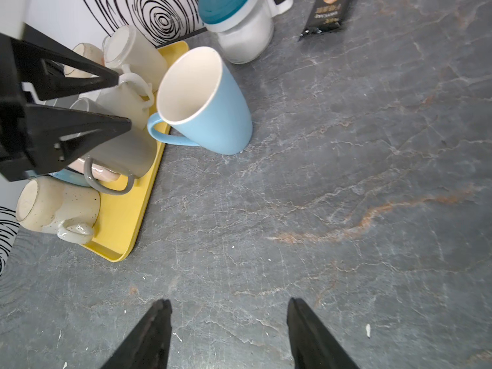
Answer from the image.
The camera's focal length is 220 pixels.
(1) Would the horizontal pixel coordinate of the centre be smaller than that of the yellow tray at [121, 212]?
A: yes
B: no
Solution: B
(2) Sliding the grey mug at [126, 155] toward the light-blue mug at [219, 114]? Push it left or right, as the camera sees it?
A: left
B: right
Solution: B
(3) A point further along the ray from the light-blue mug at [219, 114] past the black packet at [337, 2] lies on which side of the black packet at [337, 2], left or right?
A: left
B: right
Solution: B
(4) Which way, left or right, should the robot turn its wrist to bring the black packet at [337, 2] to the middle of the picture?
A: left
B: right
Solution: B
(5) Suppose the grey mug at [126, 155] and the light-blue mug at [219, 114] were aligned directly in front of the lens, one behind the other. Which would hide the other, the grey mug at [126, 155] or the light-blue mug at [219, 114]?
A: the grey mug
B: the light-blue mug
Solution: B
